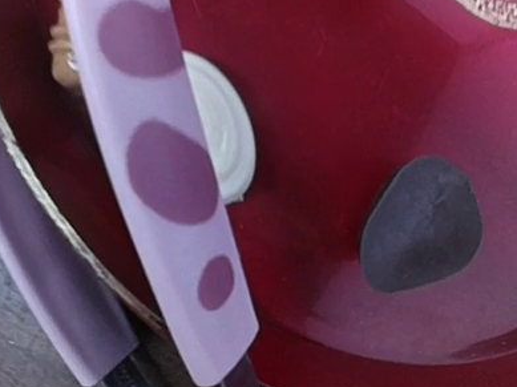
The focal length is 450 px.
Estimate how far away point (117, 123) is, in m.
0.060
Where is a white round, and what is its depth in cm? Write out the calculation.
Position in the image: (227, 142)
Edges: (209, 62), (245, 193)
Size in pixels = √((245 − 209)² + (193 − 62)²) = 136 px
Actual size ≈ 3.0 cm
Distance = focal length × actual size / size in pixels = 450 × 3.0 / 136 = 9.9 cm
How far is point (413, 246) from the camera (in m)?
0.097
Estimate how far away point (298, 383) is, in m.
0.097
